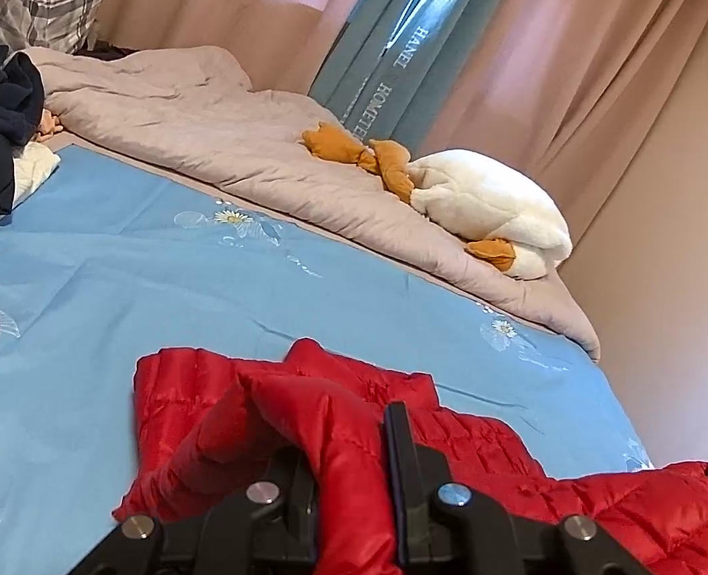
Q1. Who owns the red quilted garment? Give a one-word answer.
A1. Unknown

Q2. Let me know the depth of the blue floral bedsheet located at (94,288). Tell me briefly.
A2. Somewhere near 41cm.

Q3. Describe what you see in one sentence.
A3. My gripper is holding part of a red quilted garment over a bed with a blue floral sheet, with a beige quilt, a white and orange plush toy and curtains beyond.

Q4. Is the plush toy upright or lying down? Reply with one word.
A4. Lying

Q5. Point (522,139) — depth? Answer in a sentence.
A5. The depth is 146cm.

